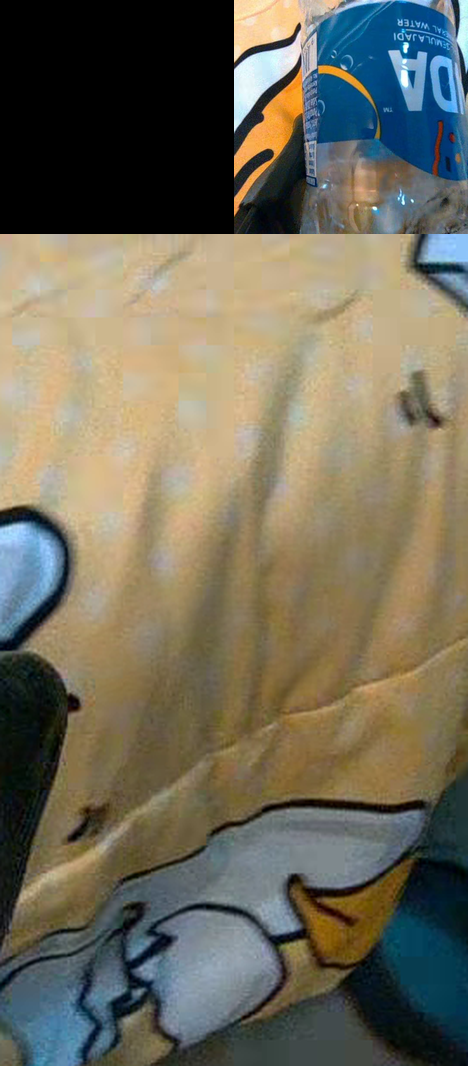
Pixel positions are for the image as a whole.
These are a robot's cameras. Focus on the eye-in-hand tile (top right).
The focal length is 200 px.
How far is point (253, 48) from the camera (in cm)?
12.3
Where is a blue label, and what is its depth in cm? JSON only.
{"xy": [393, 92], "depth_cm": 6.0}
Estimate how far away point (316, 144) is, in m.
0.065
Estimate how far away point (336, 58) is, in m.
0.064
